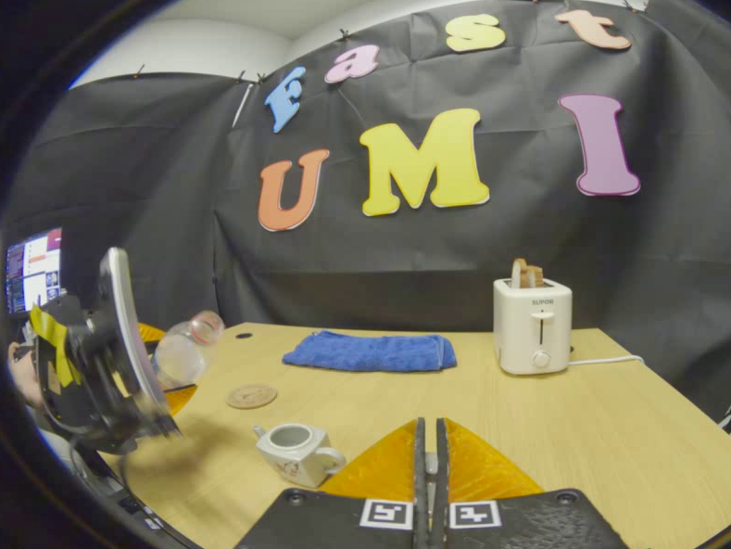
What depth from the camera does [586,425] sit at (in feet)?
0.836

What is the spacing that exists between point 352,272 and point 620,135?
0.842 meters

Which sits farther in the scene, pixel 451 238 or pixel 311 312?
pixel 311 312

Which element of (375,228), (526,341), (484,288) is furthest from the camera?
(375,228)

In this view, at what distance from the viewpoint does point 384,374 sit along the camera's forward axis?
0.535 meters

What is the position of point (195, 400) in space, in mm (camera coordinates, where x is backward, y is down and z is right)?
(-448, 237, -328)

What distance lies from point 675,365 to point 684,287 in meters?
0.231

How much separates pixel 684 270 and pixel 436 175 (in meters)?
0.692

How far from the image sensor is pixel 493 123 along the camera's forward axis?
0.651 m

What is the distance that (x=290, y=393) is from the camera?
1.561ft

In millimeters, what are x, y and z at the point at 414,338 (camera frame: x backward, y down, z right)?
(-692, 167, 114)

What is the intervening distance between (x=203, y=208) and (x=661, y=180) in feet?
5.538

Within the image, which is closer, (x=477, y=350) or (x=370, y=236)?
(x=477, y=350)

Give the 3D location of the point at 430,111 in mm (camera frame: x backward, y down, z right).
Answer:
(-757, -542, 156)

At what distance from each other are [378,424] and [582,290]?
0.584 m

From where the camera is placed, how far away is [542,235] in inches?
24.15

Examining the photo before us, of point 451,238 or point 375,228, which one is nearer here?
point 451,238

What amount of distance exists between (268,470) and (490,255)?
0.669 meters

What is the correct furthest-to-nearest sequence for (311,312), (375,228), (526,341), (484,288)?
(311,312) > (375,228) > (484,288) > (526,341)

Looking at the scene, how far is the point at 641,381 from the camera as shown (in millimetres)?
308

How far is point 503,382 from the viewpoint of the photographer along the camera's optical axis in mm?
433

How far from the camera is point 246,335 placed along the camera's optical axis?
0.926 metres

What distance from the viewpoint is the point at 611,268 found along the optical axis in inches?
21.24
